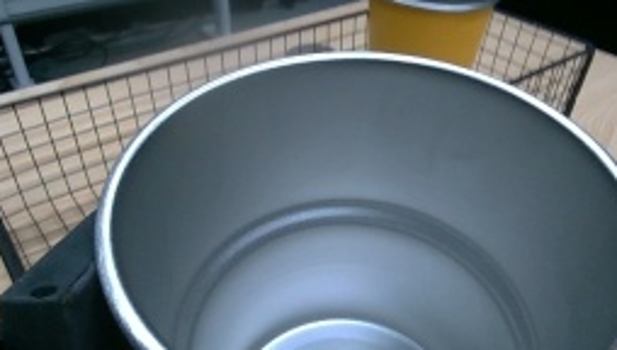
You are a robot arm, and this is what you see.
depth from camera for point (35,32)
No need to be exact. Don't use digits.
one hundred ninety-seven centimetres
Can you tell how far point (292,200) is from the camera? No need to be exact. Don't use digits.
eleven centimetres
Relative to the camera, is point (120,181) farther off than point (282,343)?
no
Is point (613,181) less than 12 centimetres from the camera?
yes
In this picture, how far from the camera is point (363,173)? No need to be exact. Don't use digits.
eleven centimetres
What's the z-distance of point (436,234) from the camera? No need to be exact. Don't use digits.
eleven centimetres
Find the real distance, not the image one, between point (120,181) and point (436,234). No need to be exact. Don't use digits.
seven centimetres
